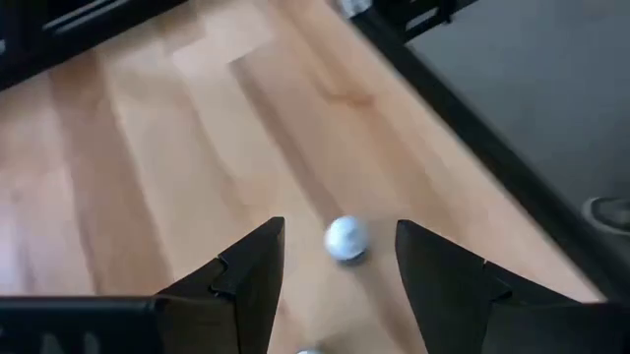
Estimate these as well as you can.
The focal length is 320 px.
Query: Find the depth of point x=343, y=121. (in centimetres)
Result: 20.4
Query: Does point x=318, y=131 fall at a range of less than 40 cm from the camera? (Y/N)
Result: Y
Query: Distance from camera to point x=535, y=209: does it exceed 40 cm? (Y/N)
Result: N
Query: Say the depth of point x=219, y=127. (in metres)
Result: 0.215
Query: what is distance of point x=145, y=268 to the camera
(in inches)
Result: 7.2
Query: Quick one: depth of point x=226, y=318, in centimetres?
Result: 5.3
